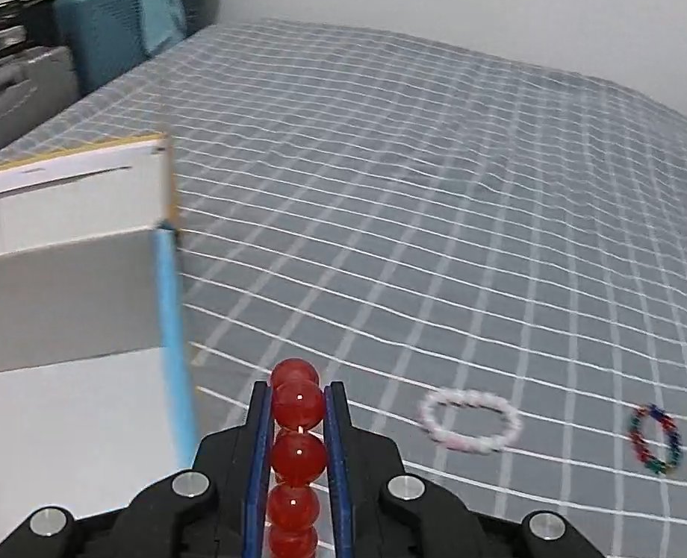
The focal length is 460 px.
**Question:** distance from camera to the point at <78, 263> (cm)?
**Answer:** 27.2 cm.

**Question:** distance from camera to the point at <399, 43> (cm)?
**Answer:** 101.8 cm.

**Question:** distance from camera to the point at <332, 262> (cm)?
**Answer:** 46.9 cm.

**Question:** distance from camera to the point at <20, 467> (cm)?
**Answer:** 25.5 cm.

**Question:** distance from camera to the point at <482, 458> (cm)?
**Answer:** 30.3 cm.

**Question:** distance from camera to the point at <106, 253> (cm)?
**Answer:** 27.5 cm.

